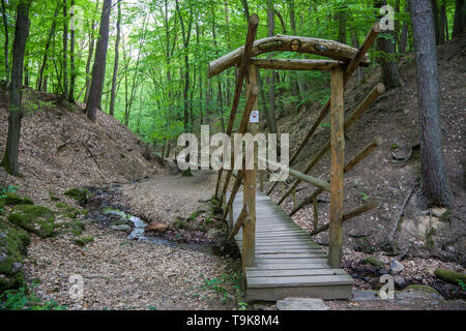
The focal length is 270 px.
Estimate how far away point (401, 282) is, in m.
4.73
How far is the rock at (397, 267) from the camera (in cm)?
515.6
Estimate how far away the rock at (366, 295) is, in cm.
340.6
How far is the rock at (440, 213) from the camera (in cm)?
594.1
